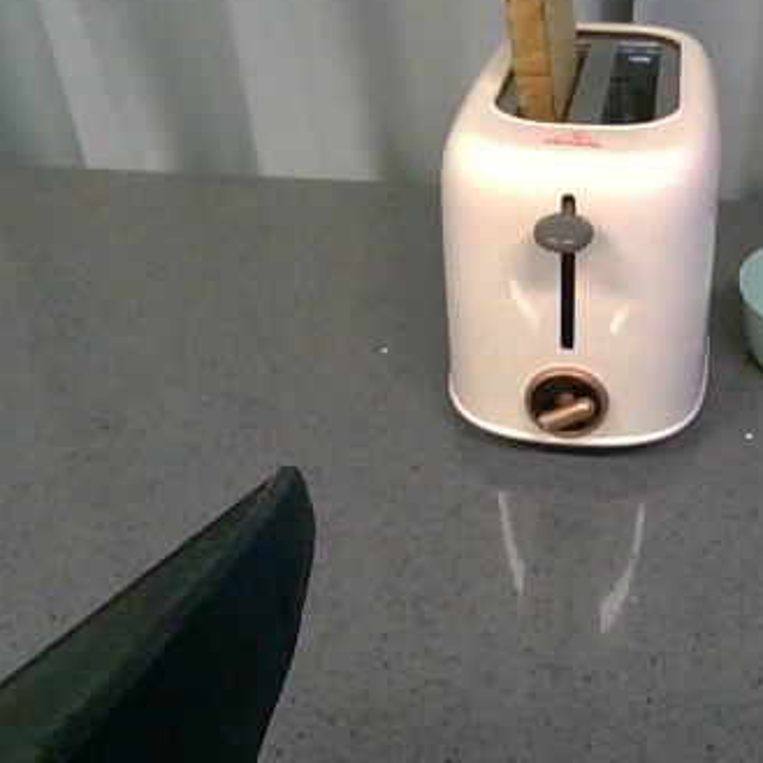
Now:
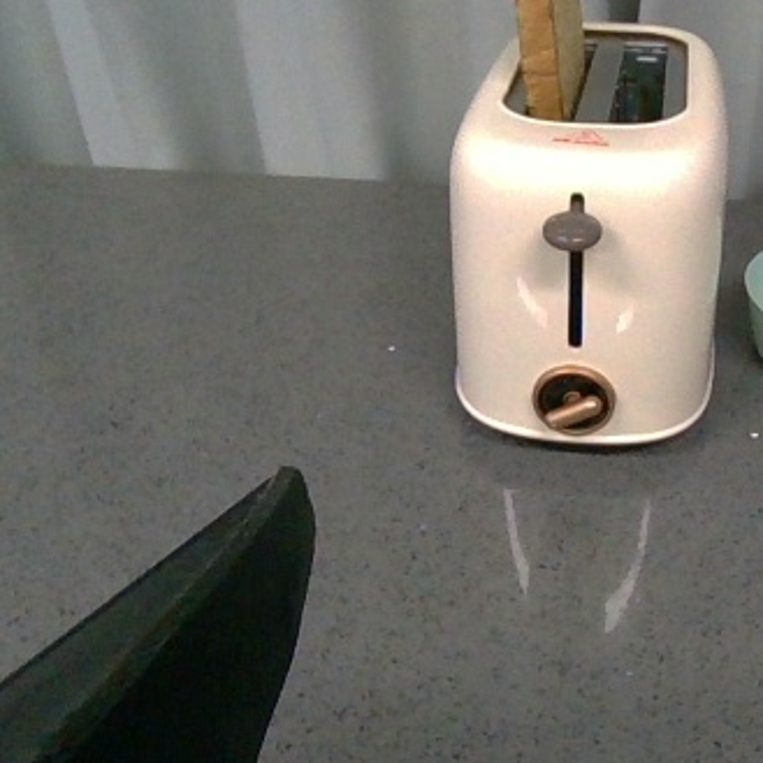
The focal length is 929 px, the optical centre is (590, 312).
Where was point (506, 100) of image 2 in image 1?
[498, 102]
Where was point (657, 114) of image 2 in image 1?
[649, 115]
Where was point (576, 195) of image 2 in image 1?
[567, 197]
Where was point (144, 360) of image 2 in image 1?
[137, 363]
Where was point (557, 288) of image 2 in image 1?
[550, 290]
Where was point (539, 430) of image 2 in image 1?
[532, 432]
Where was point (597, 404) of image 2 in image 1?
[590, 406]
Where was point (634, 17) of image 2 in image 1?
[627, 17]
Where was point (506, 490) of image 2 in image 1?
[499, 492]
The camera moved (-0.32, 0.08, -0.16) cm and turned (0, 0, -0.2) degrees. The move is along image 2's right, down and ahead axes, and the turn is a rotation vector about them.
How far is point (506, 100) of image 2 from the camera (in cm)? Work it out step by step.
In image 1: (498, 102)
Lens distortion: small
Without the rotation = (498, 102) rotated by (0, 0, 0.2) degrees = (499, 102)
Disparity in x = 499 - 506 = -7 px, too small to triangulate
Depth by eye ≈ 44.4 cm
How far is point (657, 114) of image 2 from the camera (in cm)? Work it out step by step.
In image 1: (649, 115)
Lens distortion: small
Without the rotation = (649, 115) rotated by (0, 0, 0.2) degrees = (650, 115)
Disparity in x = 650 - 657 = -7 px, too small to triangulate
Depth by eye ≈ 46.9 cm
